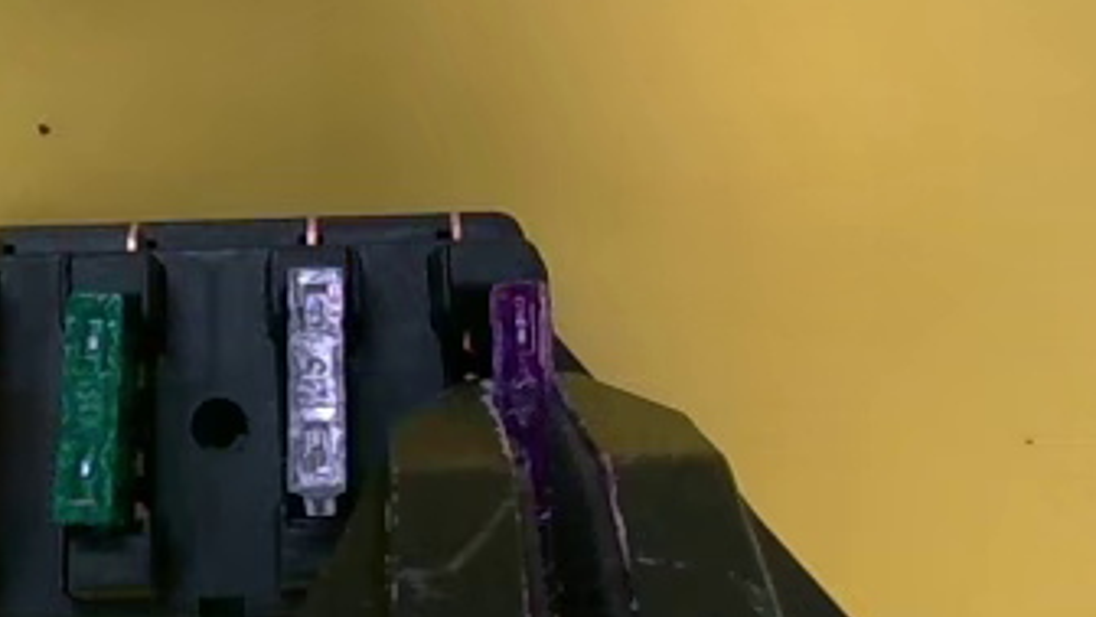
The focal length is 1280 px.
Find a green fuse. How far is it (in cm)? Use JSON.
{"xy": [96, 461], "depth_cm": 11.7}
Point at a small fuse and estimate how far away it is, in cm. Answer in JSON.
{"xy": [314, 288], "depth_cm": 12.2}
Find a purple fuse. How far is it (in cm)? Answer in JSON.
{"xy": [523, 337], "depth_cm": 10.7}
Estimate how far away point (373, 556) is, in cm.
7.3
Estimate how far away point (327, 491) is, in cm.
11.8
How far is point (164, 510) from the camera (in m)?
0.12
